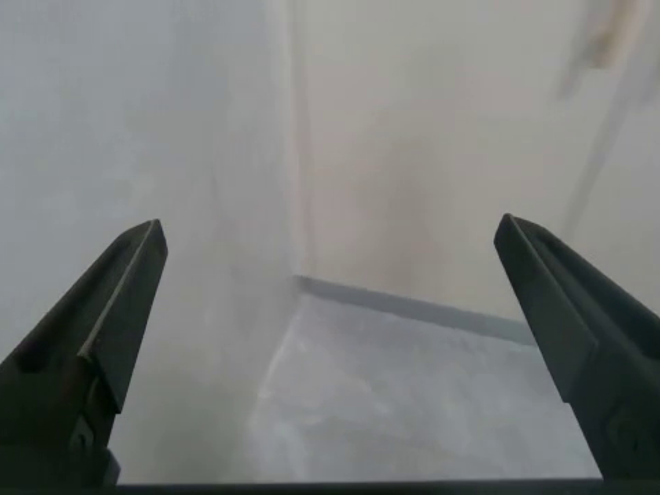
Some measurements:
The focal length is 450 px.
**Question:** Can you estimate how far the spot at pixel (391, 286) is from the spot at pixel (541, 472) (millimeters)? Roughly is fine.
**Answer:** Roughly 393 mm.

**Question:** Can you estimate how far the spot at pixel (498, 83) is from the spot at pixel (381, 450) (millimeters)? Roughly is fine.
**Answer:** Roughly 608 mm.

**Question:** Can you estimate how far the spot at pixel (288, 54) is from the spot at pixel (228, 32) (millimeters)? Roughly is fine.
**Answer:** Roughly 129 mm.

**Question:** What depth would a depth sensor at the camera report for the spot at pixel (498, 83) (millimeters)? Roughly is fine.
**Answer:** Roughly 580 mm.

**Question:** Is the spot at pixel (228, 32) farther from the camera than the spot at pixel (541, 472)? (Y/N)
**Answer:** N.

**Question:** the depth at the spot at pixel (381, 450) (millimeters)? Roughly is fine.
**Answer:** Roughly 769 mm.

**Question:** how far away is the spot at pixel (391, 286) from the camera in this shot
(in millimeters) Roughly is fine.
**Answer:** Roughly 857 mm.

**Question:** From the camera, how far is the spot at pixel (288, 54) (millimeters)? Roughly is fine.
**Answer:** Roughly 634 mm.

